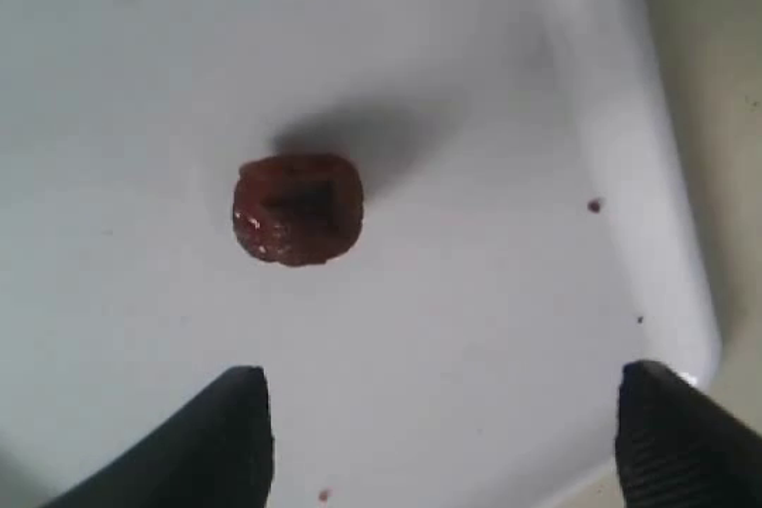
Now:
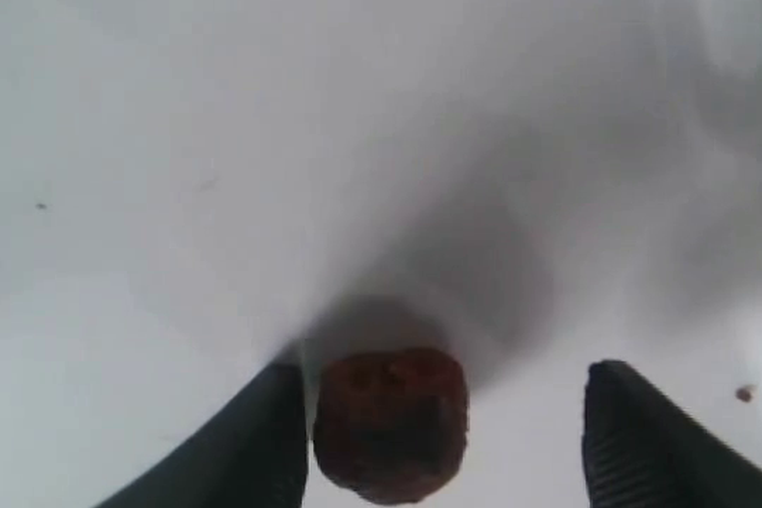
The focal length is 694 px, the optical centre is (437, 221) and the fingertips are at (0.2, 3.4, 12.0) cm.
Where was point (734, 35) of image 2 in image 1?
out of view
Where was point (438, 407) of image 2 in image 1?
[333, 189]
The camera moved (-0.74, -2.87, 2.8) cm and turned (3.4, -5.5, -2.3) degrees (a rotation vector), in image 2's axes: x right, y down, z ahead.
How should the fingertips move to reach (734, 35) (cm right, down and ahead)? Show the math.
Same point in image 1: out of view, so can't triangulate
Depth by eye ≈ 11.3 cm
Right of the camera = (x - centre x) * depth / focal length = (734 - 437) * 11.3 / 694 = 4.8 cm
Down from the camera = (y - centre y) * depth / focal length = (35 - 221) * 11.3 / 694 = -3.0 cm
From the fingertips = (right, down, depth) - fingertips = (4.8, -3.0, 11.3) - (0.2, 3.4, 12.0) = (4.6, -6.4, -0.7) cm
Between the fingers? no
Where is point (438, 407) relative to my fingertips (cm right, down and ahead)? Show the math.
Same point in image 1: (333, 189)
Lens distortion: small
With the camera's turn undone = (333, 189) rotated by (-3.4, 5.5, 2.3) degrees = (401, 228)
Shift in y = 228 - 407 = -179 px
Pixels from centre = 228 - 221 = 7 px
Depth = (focal length * move down - pixels from centre * move ahead) / shift = (694 * (-2.87) - 7 * 2.8) / (-179) = (-1991.78 - 19.6) / (-179) = -2011.38 / (-179) = 11.2 cm
Right of the camera = (x - centre x) * depth / focal length = (438 - 437) * 11.2 / 694 = 0.0 cm
Down from the camera = (y - centre y) * depth / focal length = (407 - 221) * 11.2 / 694 = 3.0 cm
From the fingertips = (right, down, depth) - fingertips = (0.0, 3.0, 11.2) - (0.2, 3.4, 12.0) = (-0.2, -0.4, -0.8) cm
Between the fingers? yes
